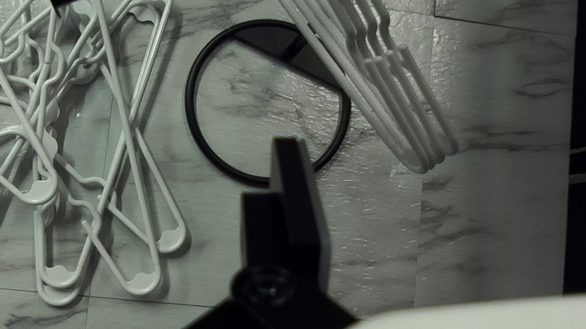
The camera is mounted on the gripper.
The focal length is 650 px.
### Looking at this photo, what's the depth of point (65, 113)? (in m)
0.574

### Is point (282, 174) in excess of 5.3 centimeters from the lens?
Yes.

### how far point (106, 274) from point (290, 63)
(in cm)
26.5

